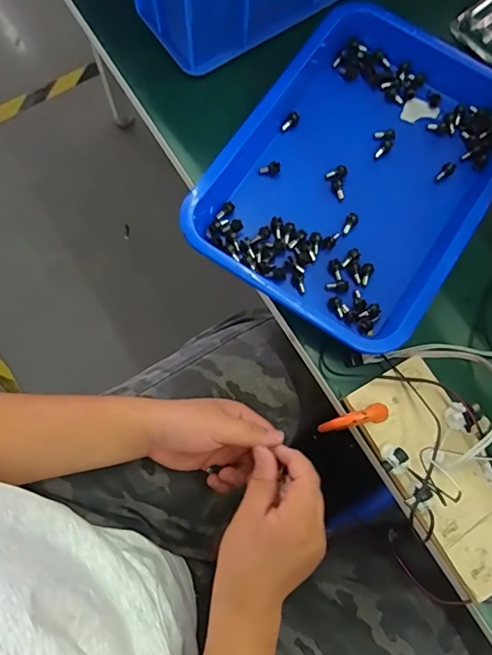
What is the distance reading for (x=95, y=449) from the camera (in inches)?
17.61

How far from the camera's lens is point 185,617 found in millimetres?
439

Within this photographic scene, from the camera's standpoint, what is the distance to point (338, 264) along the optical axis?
1.548 ft

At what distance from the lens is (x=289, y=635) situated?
17.72 inches

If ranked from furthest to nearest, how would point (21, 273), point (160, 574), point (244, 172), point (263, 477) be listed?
point (21, 273), point (244, 172), point (160, 574), point (263, 477)

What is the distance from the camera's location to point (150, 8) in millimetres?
527

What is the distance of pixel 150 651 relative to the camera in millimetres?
376

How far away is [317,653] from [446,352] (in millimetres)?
314

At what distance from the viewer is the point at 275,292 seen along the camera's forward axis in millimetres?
434

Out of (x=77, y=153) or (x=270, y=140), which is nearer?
(x=270, y=140)

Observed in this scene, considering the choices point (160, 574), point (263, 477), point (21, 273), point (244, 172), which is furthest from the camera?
point (21, 273)

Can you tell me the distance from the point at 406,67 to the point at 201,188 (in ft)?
0.878

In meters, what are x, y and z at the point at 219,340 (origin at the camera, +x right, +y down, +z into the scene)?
(-0.029, 0.015, 0.525)

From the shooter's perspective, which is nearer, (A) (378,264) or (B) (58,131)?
(A) (378,264)

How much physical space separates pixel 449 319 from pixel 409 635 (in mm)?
303

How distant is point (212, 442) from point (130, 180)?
1.171 meters

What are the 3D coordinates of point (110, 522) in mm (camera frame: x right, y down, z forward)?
(-136, 196, 464)

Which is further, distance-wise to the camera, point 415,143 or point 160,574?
point 415,143

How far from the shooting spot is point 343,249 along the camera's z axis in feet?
1.566

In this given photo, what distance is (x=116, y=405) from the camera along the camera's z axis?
0.448 m

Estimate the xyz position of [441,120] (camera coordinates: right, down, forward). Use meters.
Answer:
(0.204, -0.214, 0.526)

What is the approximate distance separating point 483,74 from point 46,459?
1.901ft

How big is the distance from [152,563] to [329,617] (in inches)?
7.28
